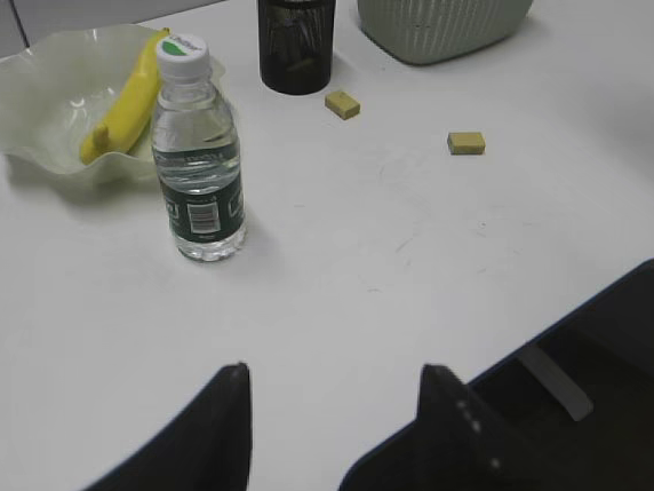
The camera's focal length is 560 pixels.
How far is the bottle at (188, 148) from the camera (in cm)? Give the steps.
Physical span ≈ 5.5 cm
Edge pixels: (154, 152), (238, 143)
Apparent span = √((238 - 154)² + (152 - 143)²) = 84 px
Depth = focal length × physical span / apparent span = 560 × 5.5 / 84 = 36.7 cm
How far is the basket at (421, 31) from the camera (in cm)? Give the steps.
Physical span ≈ 17.0 cm
Edge pixels: (366, 32), (512, 32)
Apparent span = 512 - 366 = 146 px
Depth = focal length × physical span / apparent span = 560 × 17.0 / 146 = 65.2 cm
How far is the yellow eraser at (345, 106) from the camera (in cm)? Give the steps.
Physical span ≈ 3.6 cm
Edge pixels: (329, 94), (356, 115)
Apparent span = √((356 - 329)² + (115 - 94)²) = 34 px
Depth = focal length × physical span / apparent span = 560 × 3.6 / 34 = 59.3 cm
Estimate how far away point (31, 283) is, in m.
0.422
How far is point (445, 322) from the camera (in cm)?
41.8
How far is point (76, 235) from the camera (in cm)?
45.4
